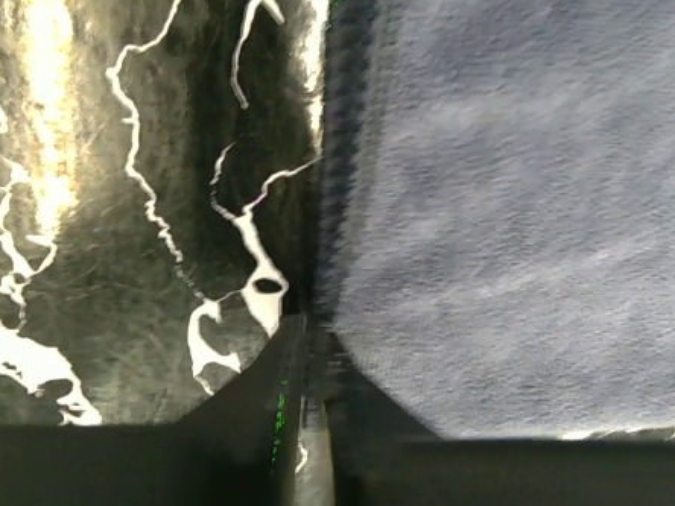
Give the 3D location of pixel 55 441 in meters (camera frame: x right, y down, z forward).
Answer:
(-0.016, 0.011, 0.032)

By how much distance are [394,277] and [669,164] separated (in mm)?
70

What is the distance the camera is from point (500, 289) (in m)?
0.15

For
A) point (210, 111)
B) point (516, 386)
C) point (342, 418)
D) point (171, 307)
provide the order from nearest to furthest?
1. point (342, 418)
2. point (210, 111)
3. point (171, 307)
4. point (516, 386)

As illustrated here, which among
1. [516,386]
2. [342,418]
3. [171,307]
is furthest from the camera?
[516,386]

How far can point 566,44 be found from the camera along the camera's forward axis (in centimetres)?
12.4

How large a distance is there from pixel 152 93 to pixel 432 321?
0.283 feet

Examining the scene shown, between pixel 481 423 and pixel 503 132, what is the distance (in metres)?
0.09

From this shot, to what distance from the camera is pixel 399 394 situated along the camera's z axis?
163 mm

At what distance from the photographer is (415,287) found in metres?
0.15

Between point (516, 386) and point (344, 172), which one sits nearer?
point (344, 172)

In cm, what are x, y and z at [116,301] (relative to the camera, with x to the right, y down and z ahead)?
(-5.3, 1.2, 14.0)

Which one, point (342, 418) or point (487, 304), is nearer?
point (342, 418)

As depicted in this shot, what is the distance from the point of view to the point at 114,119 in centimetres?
11.9

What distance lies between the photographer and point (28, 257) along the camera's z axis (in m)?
0.13

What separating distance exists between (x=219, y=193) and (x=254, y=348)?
4.5 cm

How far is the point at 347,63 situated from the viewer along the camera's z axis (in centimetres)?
12.1

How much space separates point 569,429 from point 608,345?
3.0 cm

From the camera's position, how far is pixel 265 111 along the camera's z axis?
0.12m

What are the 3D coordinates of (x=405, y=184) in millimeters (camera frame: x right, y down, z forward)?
(15, -15, 134)

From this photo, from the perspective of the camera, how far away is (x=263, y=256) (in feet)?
0.47

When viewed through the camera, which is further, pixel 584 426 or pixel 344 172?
pixel 584 426

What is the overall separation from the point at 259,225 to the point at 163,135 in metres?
0.03
